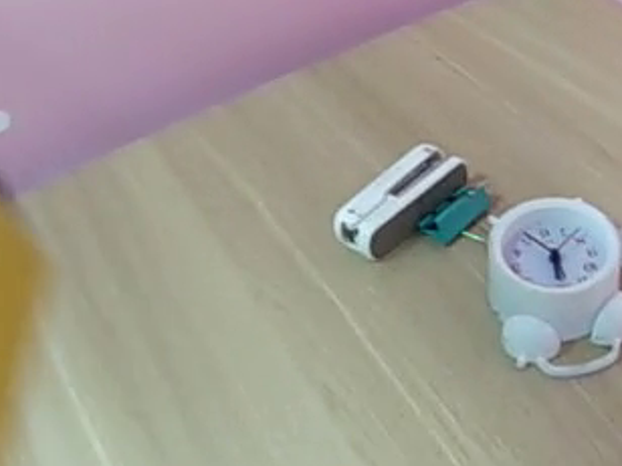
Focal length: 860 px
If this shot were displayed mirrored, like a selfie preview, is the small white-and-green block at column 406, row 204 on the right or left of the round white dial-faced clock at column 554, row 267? Right.
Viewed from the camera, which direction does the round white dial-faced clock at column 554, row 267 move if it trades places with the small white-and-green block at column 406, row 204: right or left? Left.
